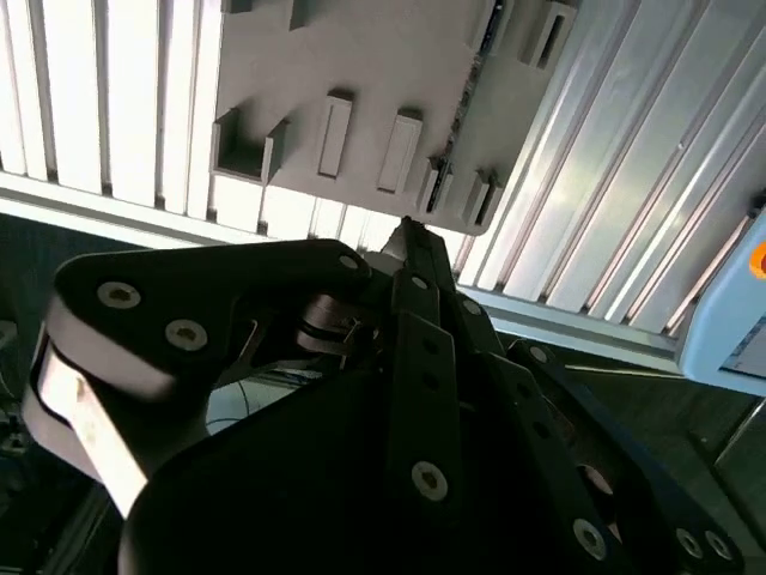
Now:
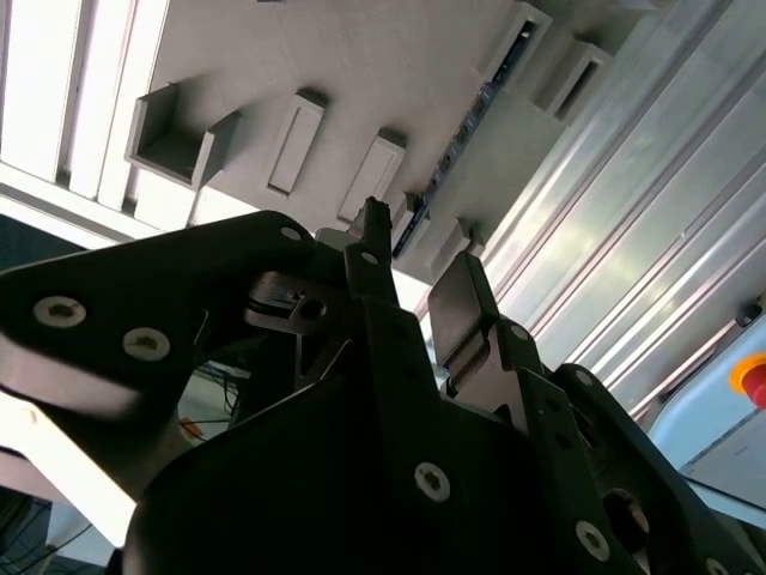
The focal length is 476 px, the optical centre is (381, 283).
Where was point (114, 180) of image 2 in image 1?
[197, 195]
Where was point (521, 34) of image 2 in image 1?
[495, 7]
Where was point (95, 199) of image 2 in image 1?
[185, 214]
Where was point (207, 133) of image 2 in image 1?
[267, 138]
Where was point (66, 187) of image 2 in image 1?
[163, 208]
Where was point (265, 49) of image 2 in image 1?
[298, 66]
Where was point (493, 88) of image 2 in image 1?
[482, 55]
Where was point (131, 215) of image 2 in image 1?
[214, 221]
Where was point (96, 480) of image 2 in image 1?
on the gripper
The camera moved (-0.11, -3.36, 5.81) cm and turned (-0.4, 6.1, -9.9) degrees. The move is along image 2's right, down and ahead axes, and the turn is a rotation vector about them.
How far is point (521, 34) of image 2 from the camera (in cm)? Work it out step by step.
Match in image 1: (495, 7)
Lens distortion: small
With the camera's turn undone = (495, 7) rotated by (0.4, -6.1, 9.9) degrees = (488, 28)
Disparity in x = 488 - 521 = -33 px
Pixels from centre = 488 - 381 = 107 px
Depth = (focal length × move right - pixels from centre × move ahead) / disparity = (476 × (-0.11) - 107 × 5.81) / (-33) = (-52.36 - 621.67) / (-33) = -674.03 / (-33) = 20.4 cm
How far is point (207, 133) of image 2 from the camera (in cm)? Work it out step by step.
Match in image 1: (267, 138)
Lens distortion: small
With the camera's turn undone = (267, 138) rotated by (0.4, -6.1, 9.9) degrees = (240, 108)
Disparity in x = 240 - 207 = 33 px
Pixels from centre = 240 - 381 = -141 px
Depth = (focal length × move right - pixels from centre × move ahead) / disparity = (476 × (-0.11) - (-141) × 5.81) / 33 = (-52.36 - (-819.21)) / 33 = 766.85 / 33 = 23.2 cm
